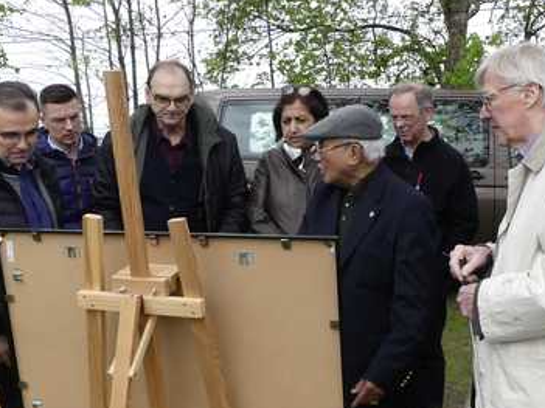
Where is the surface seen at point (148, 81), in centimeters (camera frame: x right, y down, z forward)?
(-51, -51, 294)

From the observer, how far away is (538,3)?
895 centimetres

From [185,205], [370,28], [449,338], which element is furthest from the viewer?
[370,28]

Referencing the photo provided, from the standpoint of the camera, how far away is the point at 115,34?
11.9 metres

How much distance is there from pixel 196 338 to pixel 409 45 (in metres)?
10.5

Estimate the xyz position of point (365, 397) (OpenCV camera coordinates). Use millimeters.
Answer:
(291, 605, 2154)

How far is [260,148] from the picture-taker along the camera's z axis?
6305 mm

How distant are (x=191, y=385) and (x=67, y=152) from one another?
216cm

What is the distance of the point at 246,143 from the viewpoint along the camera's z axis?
6369 millimetres

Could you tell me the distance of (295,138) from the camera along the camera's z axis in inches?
120

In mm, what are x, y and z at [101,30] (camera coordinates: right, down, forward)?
(-2881, -2946, 12054)

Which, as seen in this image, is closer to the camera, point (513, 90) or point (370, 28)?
point (513, 90)

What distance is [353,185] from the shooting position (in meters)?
2.29

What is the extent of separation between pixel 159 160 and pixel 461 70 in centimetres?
593

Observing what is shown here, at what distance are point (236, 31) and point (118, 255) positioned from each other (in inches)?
395

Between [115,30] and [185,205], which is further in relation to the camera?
[115,30]

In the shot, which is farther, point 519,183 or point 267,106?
point 267,106

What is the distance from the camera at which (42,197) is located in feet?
9.30

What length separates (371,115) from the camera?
224 cm

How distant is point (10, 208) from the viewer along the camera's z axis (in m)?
2.67

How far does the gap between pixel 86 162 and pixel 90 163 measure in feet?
0.08

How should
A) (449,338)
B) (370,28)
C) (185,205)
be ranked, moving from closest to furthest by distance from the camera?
(185,205), (449,338), (370,28)

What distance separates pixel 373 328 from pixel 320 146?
606mm
